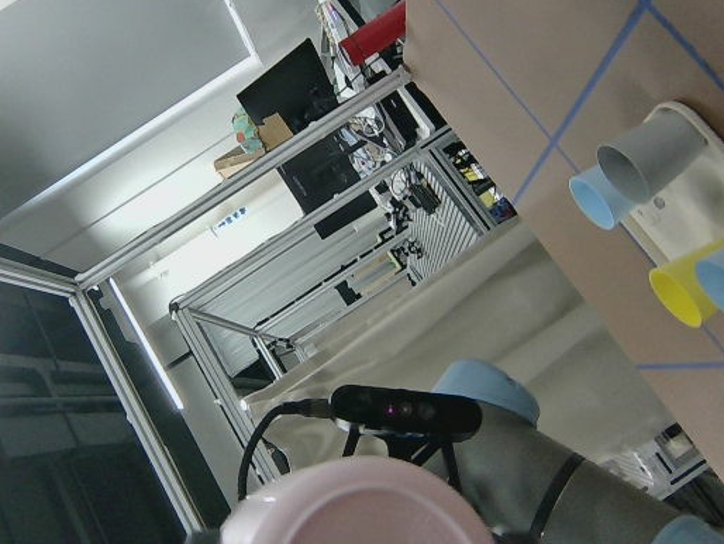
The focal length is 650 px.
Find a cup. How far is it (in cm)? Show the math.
Pixel: (640, 162)
Opposite edges: (613, 182), (686, 121)
Size in pixels = √((686 − 613)² + (182 − 121)²) = 95 px
Real size ≈ 9.7 cm
Depth = focal length × real size / size in pixels = 650 × 9.7 / 95 = 66.4 cm
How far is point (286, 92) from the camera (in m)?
2.310
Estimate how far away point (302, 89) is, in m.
2.333
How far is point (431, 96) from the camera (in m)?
1.456
